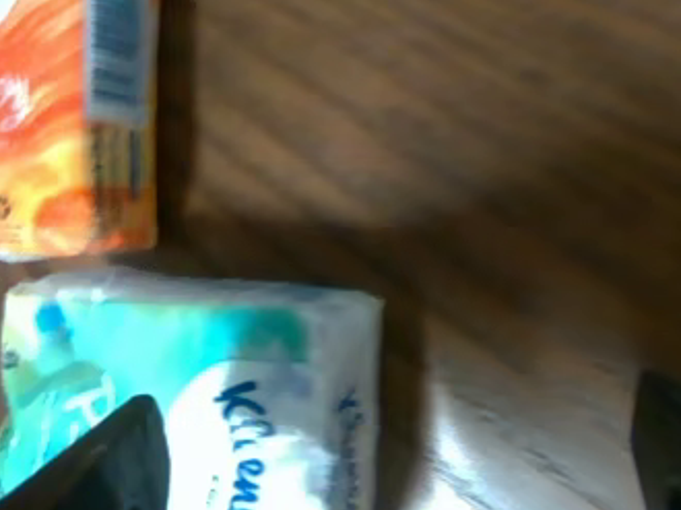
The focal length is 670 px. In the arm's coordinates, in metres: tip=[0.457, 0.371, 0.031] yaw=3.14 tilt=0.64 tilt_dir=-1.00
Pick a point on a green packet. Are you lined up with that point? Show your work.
Green packet: at (248, 354)
Where the gripper would land, going straight down: (448, 401)
Gap right in the image: about -0.024 m
Gap up in the image: about 0.012 m
Image right, in the arm's axes = (cos(yaw), sin(yaw)) = (cos(3.14), sin(3.14)) = (-1.000, 0.002)
Image up, in the arm's axes = (-sin(yaw), cos(yaw)) = (-0.002, -1.000)
Move = gap right * image right + gap up * image up = -0.024 * (-1.000, 0.002) + 0.012 * (-0.002, -1.000) = (0.024, -0.012) m
Goal = tip + move = (0.457, 0.371) + (0.024, -0.012) = (0.481, 0.359) m
Distance to move = sqrt(0.024^2 + (-0.012)^2) = 0.027 m
Lined up (within 0.02 m)? 0.027 >= 0.02, so no
